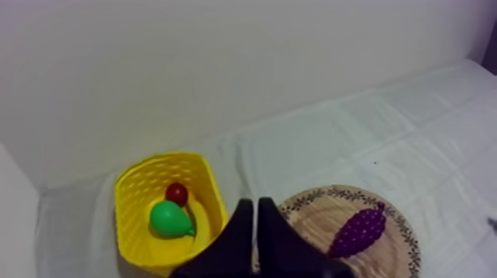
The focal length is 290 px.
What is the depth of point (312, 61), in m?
0.708
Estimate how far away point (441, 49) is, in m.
0.869
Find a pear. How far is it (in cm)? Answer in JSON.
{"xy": [170, 219], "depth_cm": 51.3}
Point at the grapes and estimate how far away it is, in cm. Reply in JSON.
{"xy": [359, 231], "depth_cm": 50.0}
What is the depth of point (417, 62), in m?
0.860
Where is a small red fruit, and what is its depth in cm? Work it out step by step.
Position in the image: (176, 194)
Opposite edges: (167, 188), (187, 198)
Apparent size = sqrt((187 - 167)^2 + (198 - 188)^2) = 22 px
Actual size: about 4.7 cm
Distance = focal length * actual size / apparent size = 290 * 4.7 / 22 = 62.0 cm
